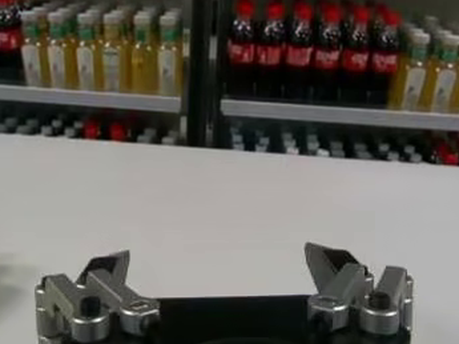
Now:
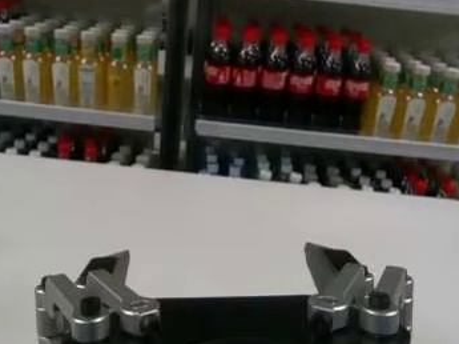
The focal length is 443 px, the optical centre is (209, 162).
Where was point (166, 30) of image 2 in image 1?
[189, 10]
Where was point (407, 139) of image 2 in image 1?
[437, 112]
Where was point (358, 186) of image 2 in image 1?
[387, 160]
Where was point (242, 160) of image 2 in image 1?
[268, 139]
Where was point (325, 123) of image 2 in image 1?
[352, 98]
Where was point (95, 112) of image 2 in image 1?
[120, 96]
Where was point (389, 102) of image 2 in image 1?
[418, 74]
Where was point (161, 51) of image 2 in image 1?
[185, 31]
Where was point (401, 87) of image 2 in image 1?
[430, 58]
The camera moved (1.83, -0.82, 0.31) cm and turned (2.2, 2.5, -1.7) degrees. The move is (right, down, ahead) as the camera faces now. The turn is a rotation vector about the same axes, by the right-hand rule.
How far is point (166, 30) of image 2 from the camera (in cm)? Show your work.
Same point in image 1: (189, 10)
Lens distortion: small
With the camera's turn undone = (189, 10) rotated by (-2.2, -2.5, 1.7) degrees = (174, 28)
Parallax in x = 174 − 166 = 8 px, too small to triangulate
Estimated depth ≈ 97.4 cm
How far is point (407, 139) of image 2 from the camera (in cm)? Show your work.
Same point in image 1: (437, 112)
Lens distortion: small
With the camera's turn undone = (437, 112) rotated by (-2.2, -2.5, 1.7) degrees = (413, 136)
Parallax in x = 413 − 407 = 6 px, too small to triangulate
Estimated depth ≈ 113.2 cm
